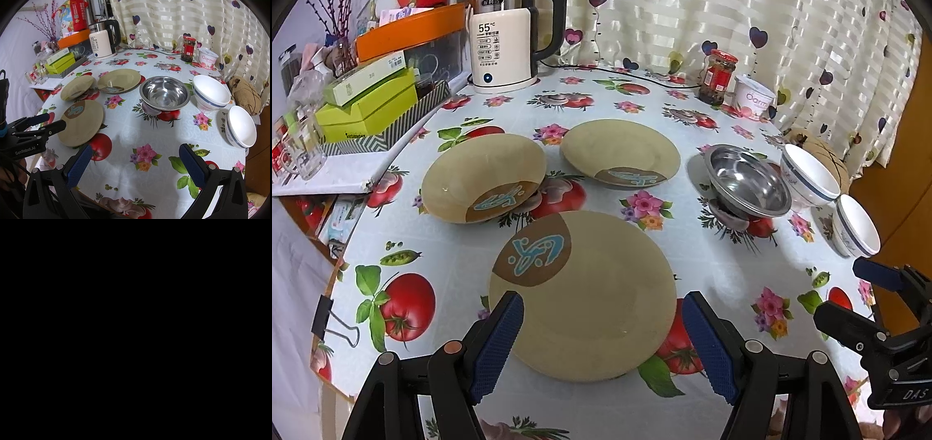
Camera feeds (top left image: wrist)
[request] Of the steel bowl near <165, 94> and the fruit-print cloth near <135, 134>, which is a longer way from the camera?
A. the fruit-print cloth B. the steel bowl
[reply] B.
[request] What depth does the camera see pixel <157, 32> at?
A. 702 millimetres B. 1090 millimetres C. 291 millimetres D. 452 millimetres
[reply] D.
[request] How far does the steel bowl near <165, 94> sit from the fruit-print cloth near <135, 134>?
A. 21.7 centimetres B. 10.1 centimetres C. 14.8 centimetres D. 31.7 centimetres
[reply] C.
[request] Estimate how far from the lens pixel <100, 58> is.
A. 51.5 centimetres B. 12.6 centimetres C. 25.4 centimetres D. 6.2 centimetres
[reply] A.
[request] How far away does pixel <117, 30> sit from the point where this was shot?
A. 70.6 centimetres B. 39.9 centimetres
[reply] B.
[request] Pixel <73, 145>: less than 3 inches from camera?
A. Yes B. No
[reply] B.
